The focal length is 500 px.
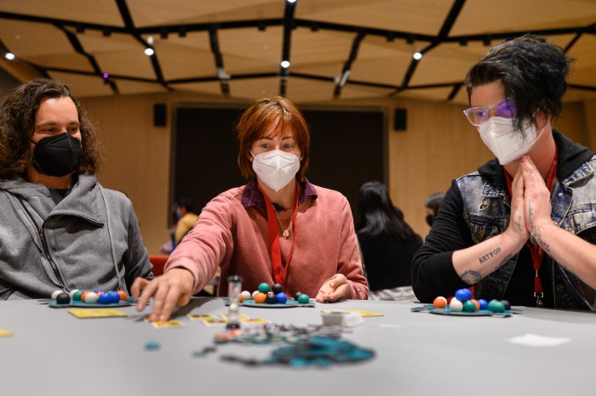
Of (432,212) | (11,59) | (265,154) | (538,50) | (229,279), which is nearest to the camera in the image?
(229,279)

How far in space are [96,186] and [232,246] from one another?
2.29 ft

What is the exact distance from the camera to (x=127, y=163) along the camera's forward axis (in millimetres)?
9477

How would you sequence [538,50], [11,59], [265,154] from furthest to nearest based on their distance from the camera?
[11,59]
[265,154]
[538,50]

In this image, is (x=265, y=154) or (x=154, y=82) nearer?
(x=265, y=154)

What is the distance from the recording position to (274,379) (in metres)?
0.63

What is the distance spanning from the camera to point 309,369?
2.18 feet

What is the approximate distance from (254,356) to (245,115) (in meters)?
1.43

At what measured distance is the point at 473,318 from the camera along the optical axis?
1.25 m

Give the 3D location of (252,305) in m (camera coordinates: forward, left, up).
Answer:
(1.40, 0.13, -0.30)

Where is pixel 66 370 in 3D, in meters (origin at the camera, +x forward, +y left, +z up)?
(0.69, 0.32, -0.24)

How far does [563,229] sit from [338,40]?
558 centimetres

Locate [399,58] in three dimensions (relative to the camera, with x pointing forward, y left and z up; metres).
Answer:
(7.11, -1.45, 2.00)

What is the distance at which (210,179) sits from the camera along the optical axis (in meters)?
9.28

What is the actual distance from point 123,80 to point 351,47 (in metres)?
3.92

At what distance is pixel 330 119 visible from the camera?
9602mm

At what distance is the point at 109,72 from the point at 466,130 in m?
6.51

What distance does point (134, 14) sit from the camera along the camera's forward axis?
5.73 meters

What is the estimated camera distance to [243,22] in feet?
20.2

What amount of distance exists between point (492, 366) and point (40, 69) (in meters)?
8.45

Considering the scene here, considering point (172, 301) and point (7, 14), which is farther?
point (7, 14)

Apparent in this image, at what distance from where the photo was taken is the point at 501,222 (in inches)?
66.1

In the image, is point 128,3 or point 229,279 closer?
point 229,279
